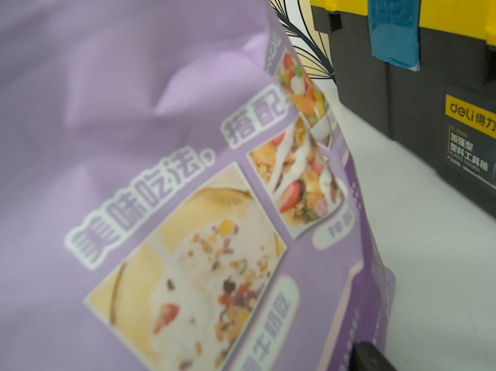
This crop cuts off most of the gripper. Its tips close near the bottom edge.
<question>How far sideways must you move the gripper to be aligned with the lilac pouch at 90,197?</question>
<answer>left by 2.8 centimetres</answer>
